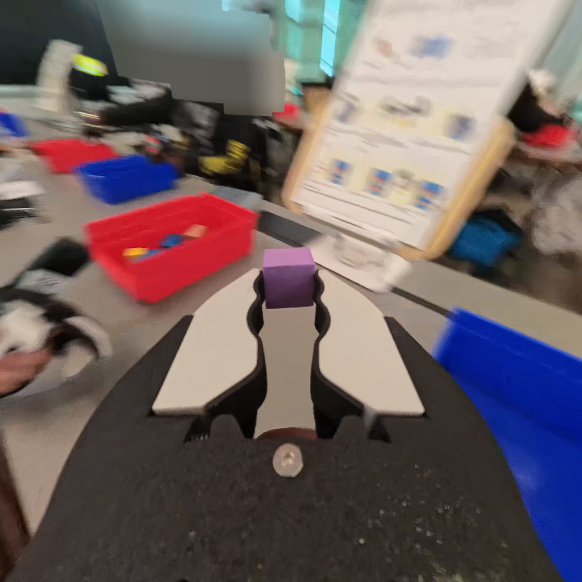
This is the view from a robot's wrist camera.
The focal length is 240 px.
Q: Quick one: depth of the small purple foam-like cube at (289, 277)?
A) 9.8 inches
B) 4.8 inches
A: B
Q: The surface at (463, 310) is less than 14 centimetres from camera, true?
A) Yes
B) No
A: B
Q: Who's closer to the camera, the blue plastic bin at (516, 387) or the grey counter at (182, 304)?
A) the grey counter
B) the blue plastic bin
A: B
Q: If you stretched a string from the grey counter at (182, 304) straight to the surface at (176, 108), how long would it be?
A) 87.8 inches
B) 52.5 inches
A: B
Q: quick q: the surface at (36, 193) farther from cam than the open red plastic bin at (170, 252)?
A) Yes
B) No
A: A
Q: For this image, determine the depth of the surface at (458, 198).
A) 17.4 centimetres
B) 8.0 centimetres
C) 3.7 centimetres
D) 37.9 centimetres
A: D
